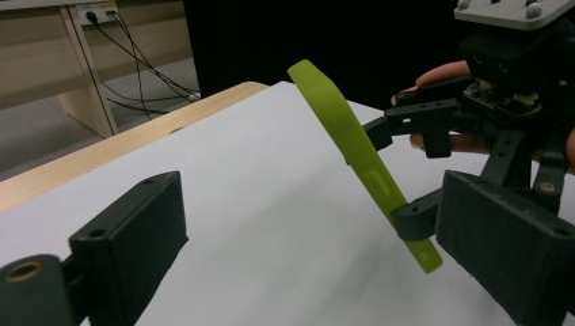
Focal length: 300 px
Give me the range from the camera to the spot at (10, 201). 347mm
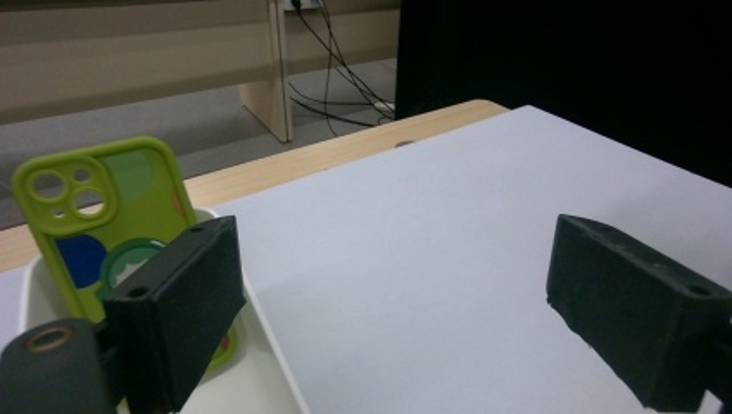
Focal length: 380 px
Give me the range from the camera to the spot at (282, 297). 301mm
